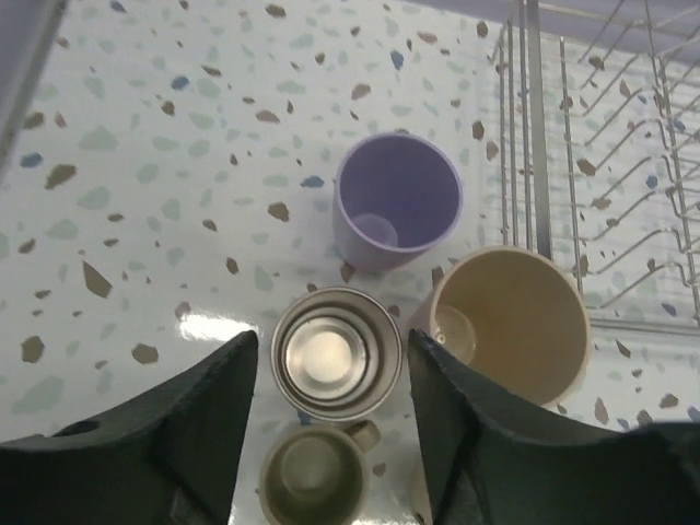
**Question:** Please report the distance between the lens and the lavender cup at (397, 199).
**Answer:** around 328 millimetres

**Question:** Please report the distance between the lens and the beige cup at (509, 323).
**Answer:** around 287 millimetres

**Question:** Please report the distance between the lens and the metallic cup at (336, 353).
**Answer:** around 327 millimetres

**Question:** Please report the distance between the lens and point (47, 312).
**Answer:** around 306 millimetres

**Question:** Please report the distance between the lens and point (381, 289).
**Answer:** around 348 millimetres

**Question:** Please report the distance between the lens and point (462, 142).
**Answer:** around 395 millimetres

